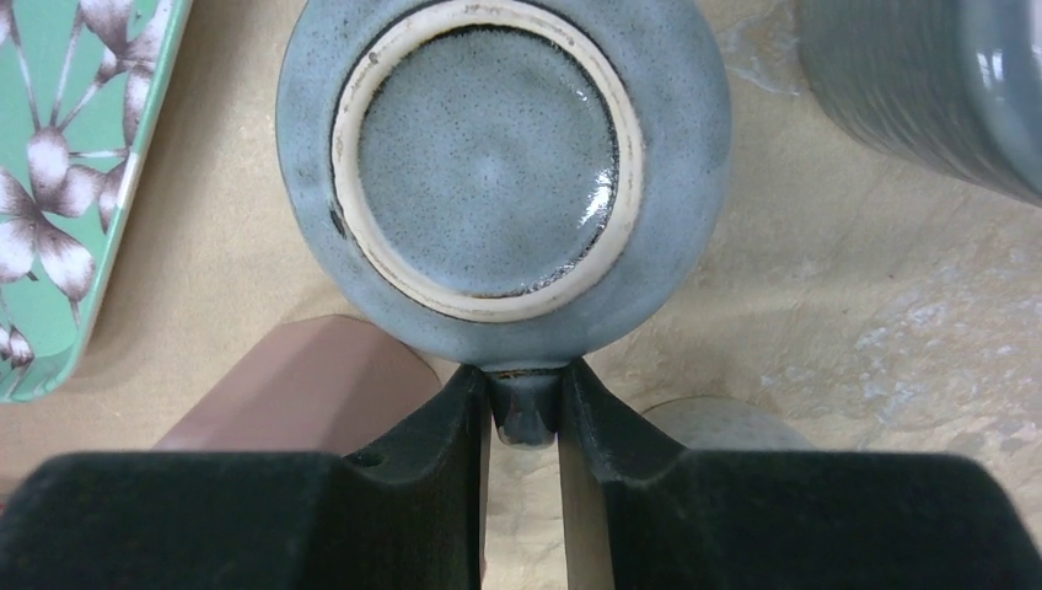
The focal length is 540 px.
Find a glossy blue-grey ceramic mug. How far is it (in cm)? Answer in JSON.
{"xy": [504, 128], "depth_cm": 9.2}
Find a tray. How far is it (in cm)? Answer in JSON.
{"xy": [89, 49], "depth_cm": 16.4}
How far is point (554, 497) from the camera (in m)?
0.222
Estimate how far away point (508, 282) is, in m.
0.099
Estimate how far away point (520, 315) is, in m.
0.102
